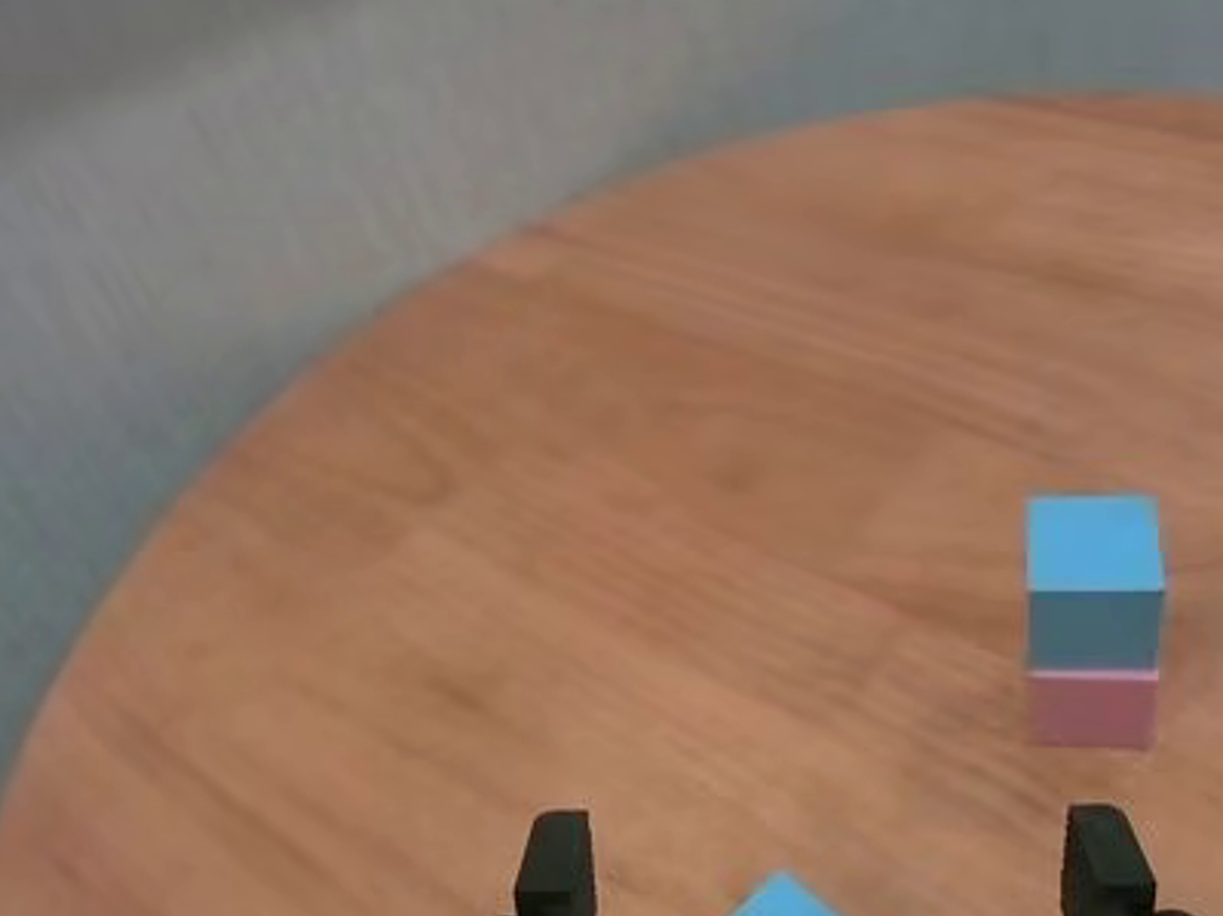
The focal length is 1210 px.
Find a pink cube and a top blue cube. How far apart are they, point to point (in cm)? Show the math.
Pink cube: at (1083, 709), depth ≈ 29.8 cm
Top blue cube: at (1089, 546), depth ≈ 27.8 cm
Gap in the image plane ≈ 4.1 cm
Depth gap = 29.8 - 27.8 = 2.0 cm
Straight-line distance = √(gap in the image plane² + depth gap²) = √(4.1² + 2.0²) = 4.6 cm
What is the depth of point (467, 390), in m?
0.459
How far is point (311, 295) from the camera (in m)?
0.490
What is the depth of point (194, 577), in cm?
41.2
